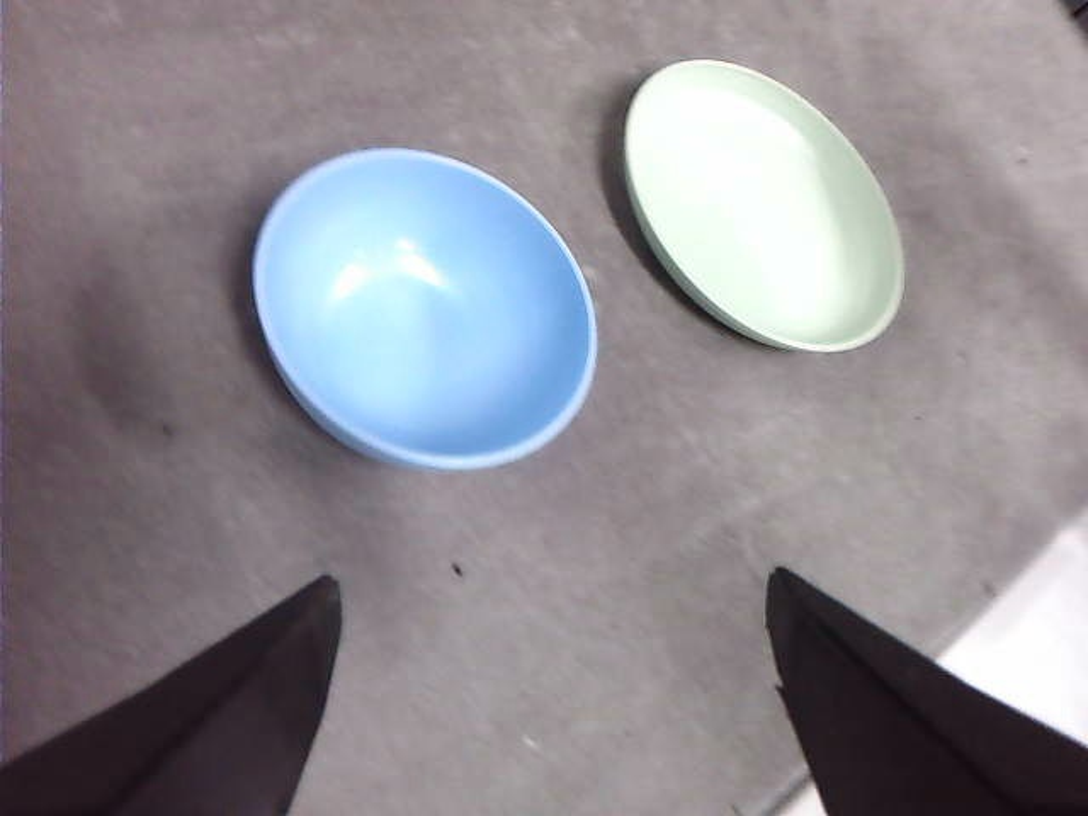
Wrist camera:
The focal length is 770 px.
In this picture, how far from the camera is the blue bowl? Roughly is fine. Somewhere near 14 in.
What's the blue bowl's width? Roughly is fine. About 5 in.
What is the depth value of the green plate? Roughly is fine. That's 19 in.
